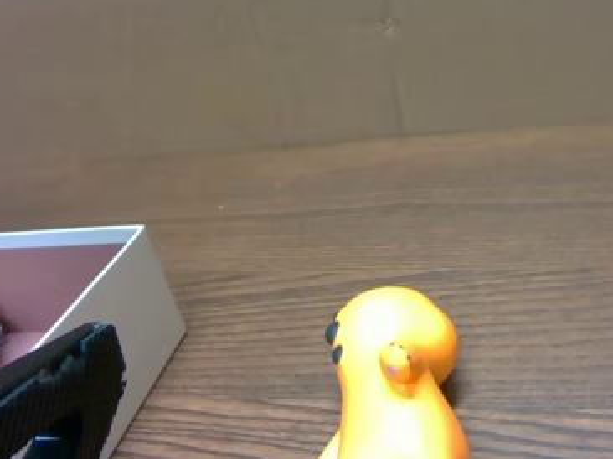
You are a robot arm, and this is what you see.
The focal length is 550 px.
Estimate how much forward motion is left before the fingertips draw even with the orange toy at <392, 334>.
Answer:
14.3 centimeters.
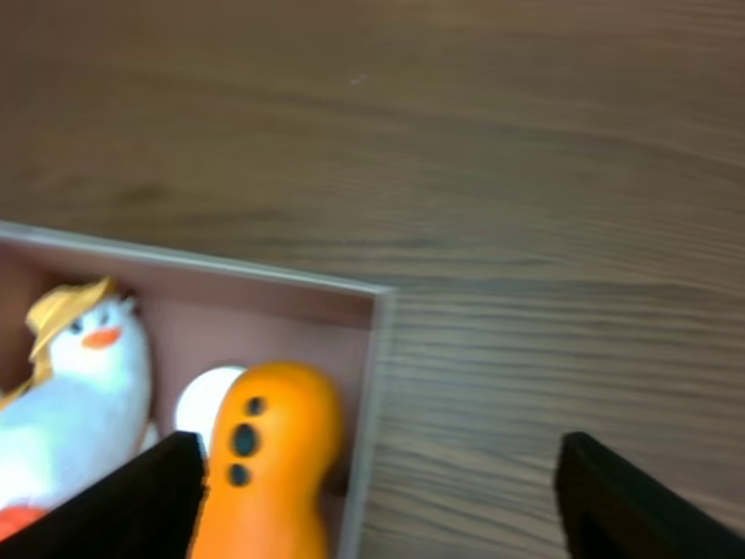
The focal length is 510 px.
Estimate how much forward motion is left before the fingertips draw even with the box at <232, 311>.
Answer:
19.8 centimeters.
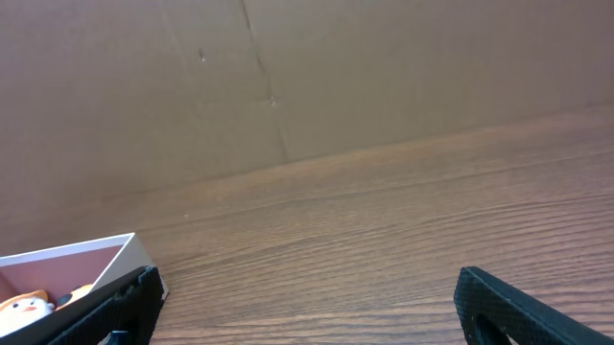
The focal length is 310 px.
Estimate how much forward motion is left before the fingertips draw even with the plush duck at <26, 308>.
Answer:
17.6 centimeters.
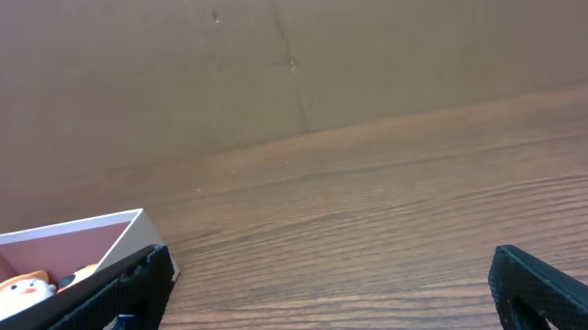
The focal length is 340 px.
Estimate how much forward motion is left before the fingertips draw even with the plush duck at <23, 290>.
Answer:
17.5 centimeters.
